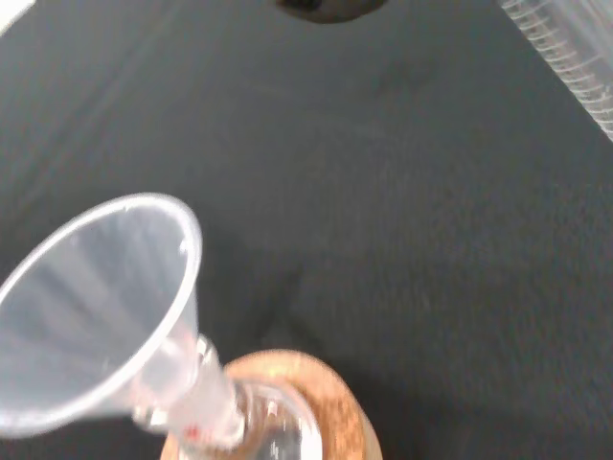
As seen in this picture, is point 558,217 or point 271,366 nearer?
point 271,366

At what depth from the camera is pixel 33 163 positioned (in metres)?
0.45

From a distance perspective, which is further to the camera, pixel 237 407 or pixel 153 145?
pixel 153 145

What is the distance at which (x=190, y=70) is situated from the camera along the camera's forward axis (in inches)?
18.27

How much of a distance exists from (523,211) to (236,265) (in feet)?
0.48

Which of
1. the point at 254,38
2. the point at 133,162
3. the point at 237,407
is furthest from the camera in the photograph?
the point at 254,38

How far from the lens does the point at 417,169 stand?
0.32 m

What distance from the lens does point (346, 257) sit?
293 mm

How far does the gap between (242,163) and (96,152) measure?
0.13 metres

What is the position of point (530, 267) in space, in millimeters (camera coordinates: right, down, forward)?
(96, 16, 256)

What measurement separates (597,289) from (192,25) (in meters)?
0.40

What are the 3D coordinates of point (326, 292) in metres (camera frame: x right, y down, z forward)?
(0.008, 0.030, 0.283)

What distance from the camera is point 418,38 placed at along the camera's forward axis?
39.1 centimetres

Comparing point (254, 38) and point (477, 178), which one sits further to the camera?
point (254, 38)

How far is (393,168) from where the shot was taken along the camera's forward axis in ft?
1.06

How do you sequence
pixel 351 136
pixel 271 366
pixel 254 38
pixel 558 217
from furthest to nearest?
pixel 254 38, pixel 351 136, pixel 558 217, pixel 271 366

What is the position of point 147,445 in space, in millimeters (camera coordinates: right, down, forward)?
(-72, 95, 263)

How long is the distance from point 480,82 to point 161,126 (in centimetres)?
22.3

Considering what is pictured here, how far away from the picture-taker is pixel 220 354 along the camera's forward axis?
0.919ft

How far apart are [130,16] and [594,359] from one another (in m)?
0.51

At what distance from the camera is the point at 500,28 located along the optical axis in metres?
0.37

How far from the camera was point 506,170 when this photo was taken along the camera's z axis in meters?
0.29

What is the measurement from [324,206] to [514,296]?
4.49 inches
